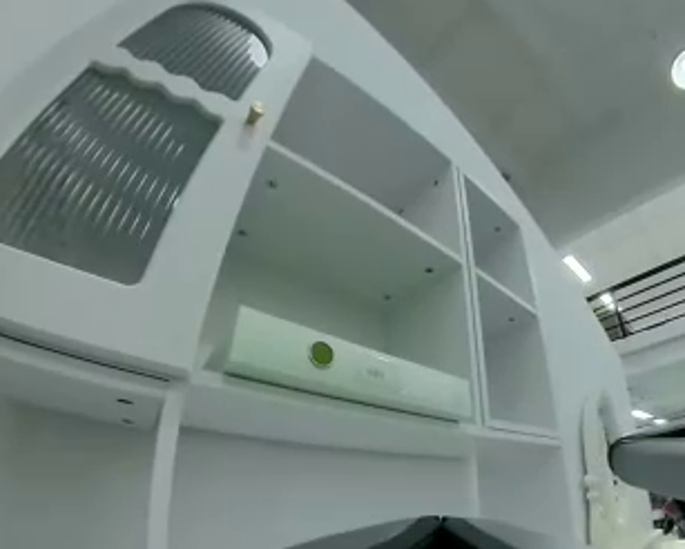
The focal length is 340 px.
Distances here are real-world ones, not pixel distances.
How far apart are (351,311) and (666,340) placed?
462.1cm

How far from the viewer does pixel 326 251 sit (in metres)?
0.620

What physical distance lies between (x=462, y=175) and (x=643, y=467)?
0.777 meters

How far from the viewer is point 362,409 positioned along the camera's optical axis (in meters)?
0.359

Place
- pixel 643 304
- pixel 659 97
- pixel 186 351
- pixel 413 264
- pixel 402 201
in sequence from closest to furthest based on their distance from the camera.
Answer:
1. pixel 186 351
2. pixel 413 264
3. pixel 402 201
4. pixel 659 97
5. pixel 643 304

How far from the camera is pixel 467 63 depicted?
4049 millimetres

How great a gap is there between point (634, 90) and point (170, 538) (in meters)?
5.946

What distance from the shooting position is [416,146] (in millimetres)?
767

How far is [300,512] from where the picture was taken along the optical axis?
46.2cm

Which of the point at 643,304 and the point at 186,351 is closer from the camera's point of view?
the point at 186,351

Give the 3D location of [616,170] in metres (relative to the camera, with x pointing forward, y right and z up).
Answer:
(4.291, 4.183, 1.932)

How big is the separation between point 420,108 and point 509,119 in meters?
3.827

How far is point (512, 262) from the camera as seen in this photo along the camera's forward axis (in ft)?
2.802

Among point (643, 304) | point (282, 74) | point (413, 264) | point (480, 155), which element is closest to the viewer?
point (282, 74)

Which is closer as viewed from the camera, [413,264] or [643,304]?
[413,264]

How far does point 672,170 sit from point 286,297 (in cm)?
644.3

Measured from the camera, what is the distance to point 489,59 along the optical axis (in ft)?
12.872

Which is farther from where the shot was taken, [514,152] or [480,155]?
[514,152]

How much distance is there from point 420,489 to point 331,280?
0.470 m

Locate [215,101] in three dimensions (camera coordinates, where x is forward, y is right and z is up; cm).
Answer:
(42.7, -16.4, 21.7)

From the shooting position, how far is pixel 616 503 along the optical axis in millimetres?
887

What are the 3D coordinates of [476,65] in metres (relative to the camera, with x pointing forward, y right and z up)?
(4.044, 1.563, 2.834)

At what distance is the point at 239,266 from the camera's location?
2.036 feet
